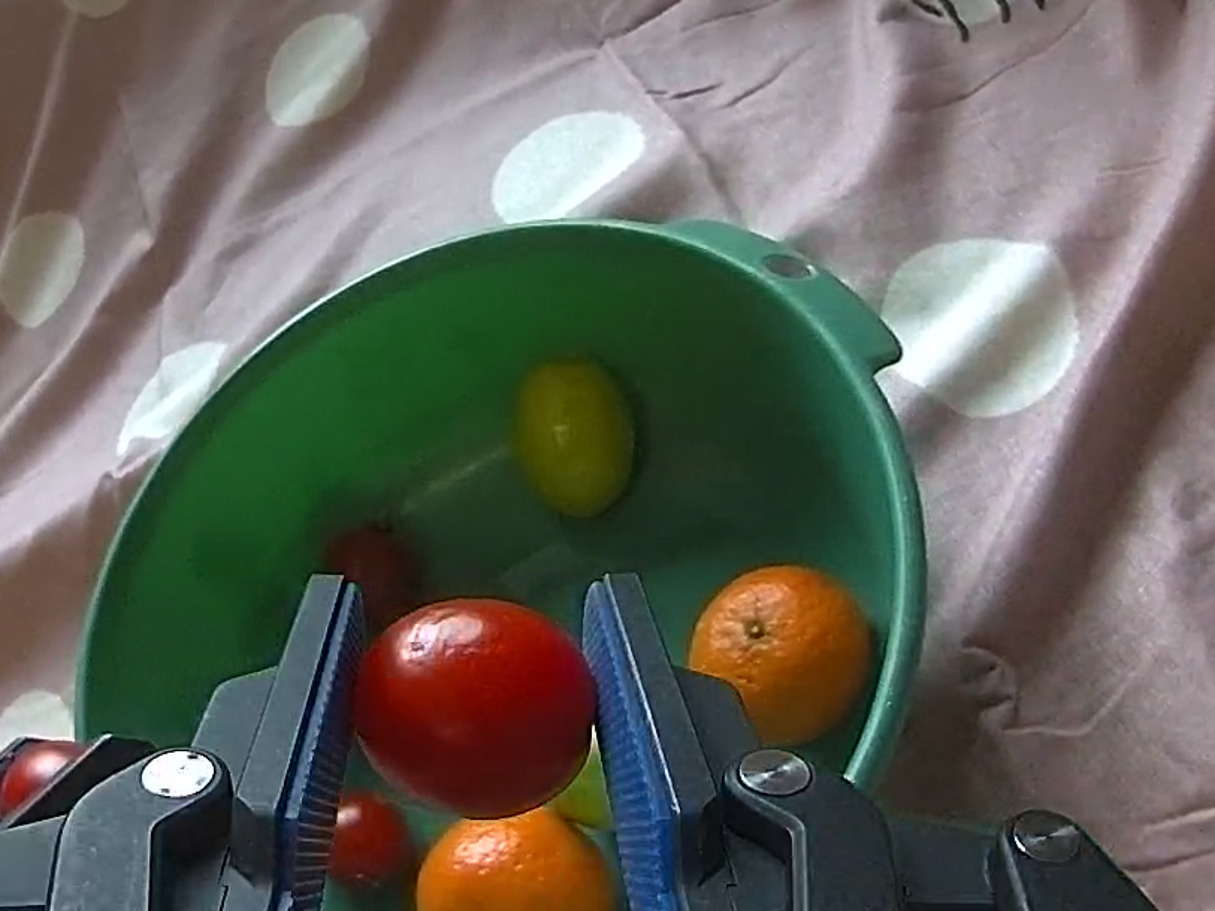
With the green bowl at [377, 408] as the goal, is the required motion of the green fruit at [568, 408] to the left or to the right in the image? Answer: left
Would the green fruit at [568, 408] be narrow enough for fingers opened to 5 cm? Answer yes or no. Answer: yes
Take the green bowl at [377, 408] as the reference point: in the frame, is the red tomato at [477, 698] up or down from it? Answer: down
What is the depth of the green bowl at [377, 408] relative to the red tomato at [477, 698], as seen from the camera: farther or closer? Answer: farther
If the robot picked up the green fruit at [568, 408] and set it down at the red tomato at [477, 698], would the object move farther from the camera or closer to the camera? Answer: closer
